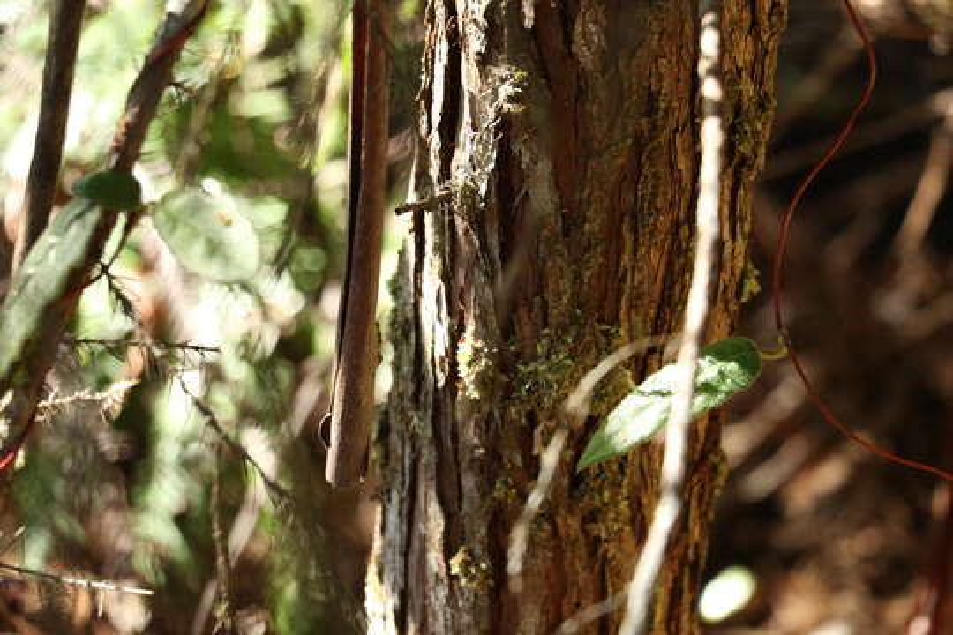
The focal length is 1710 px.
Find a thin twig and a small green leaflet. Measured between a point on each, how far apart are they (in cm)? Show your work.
Thin twig: pixel (556, 450), depth ≈ 50.6 cm
Small green leaflet: pixel (657, 397), depth ≈ 49.1 cm
Gap across the image ≈ 3.3 cm
Depth gap = 50.6 - 49.1 = 1.5 cm
Total distance = sqrt(gap across the image^2 + depth gap^2) = sqrt(3.3^2 + 1.5^2) = 3.6 cm
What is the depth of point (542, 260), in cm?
53.3
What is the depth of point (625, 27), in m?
0.512
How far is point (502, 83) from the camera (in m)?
0.513
